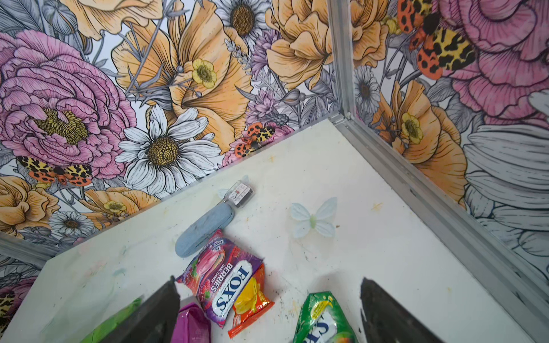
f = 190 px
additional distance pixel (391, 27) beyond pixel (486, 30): 0.12m
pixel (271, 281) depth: 0.36m
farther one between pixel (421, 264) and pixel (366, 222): pixel (366, 222)
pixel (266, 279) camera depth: 0.37m
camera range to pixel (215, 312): 0.34m
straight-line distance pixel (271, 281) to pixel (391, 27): 0.49m
